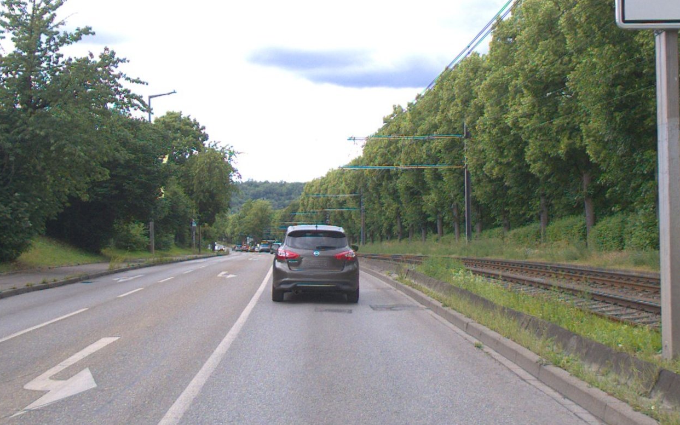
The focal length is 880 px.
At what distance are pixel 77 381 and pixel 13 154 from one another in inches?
943

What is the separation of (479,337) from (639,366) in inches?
188

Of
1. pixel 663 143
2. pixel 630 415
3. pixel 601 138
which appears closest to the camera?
pixel 630 415

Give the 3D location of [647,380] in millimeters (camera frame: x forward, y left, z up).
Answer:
(7368, -2569, -1339)

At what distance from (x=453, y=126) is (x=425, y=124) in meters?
7.31

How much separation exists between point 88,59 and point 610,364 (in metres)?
24.4

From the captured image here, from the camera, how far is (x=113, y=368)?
9192 millimetres

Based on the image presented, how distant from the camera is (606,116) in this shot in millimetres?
33333

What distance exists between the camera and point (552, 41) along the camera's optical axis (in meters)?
41.2

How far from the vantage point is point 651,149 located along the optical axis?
3406 centimetres

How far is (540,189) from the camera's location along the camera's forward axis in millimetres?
48367

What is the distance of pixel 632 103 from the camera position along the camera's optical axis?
108ft

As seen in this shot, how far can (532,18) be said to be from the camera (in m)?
41.5

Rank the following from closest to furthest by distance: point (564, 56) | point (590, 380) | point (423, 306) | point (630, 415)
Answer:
1. point (630, 415)
2. point (590, 380)
3. point (423, 306)
4. point (564, 56)

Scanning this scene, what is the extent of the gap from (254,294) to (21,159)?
1628cm

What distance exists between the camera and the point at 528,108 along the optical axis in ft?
139

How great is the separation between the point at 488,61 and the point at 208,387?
46.4 m

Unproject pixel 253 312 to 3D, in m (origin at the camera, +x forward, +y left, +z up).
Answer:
(15.42, 1.51, -1.66)

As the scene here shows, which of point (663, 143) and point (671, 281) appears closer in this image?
point (671, 281)

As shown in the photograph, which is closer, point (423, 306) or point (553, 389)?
point (553, 389)

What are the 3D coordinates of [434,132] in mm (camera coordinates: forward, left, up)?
(71358, -7632, 6137)

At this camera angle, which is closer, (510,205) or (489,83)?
(489,83)

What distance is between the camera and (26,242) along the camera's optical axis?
31335 millimetres
